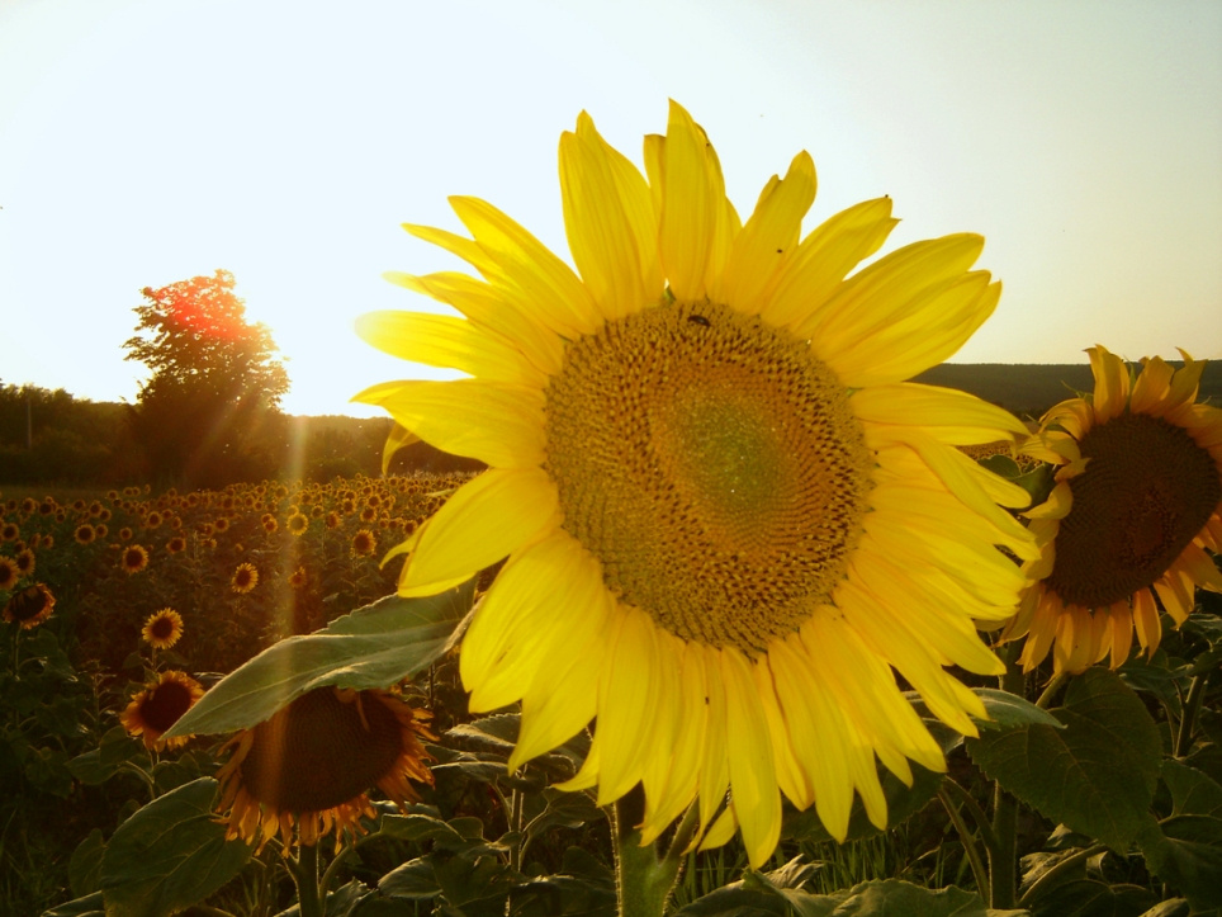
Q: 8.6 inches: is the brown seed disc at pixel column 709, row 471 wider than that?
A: no
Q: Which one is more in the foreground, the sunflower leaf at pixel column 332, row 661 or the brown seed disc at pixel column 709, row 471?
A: the sunflower leaf
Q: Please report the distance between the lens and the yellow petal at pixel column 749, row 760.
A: about 22.6 inches
